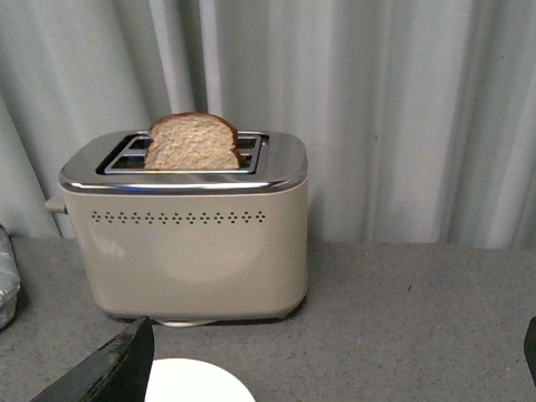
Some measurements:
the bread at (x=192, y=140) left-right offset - 11.1 cm left
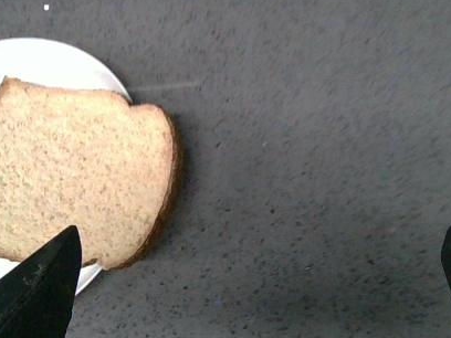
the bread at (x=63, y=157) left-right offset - 9.7 cm left
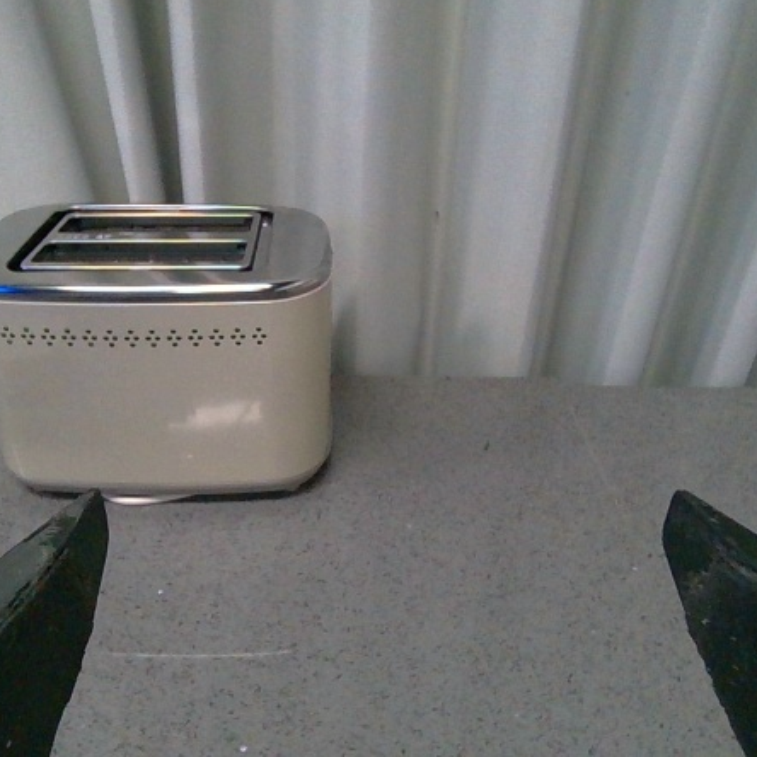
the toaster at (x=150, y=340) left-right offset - 11.2 cm left
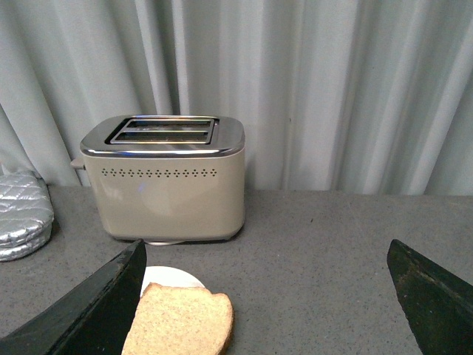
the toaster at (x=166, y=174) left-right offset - 11.0 cm left
